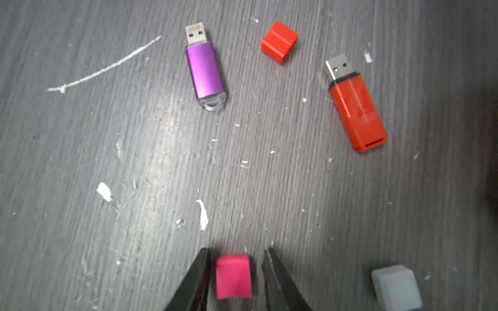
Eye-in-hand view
Which side of the frame, left or right, would you cut away to lose the red USB drive @ (x=353, y=101) while keeping the purple metallic USB drive @ (x=206, y=79)?
A: right B: left
A
In Hebrew reading order, which of the small cap @ (x=281, y=39) or the purple metallic USB drive @ (x=206, y=79) would be read first?
A: the purple metallic USB drive B: the small cap
B
If a crop mistakenly cut the red USB drive @ (x=353, y=101) out of the photo, which half was kept, right or left?
A: left B: right
A
